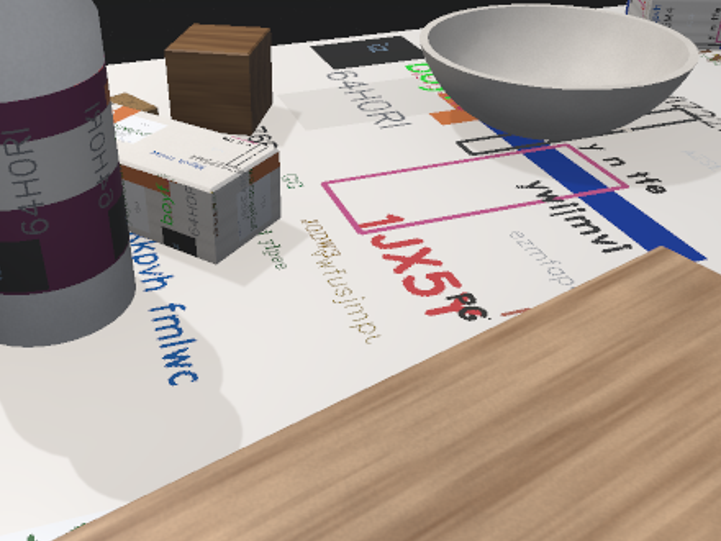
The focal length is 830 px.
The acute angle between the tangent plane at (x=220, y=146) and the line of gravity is 90°.
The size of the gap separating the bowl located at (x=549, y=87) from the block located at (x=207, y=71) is 5.4 centimetres.
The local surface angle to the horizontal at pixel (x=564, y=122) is 52°.
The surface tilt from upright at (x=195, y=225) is 0°.
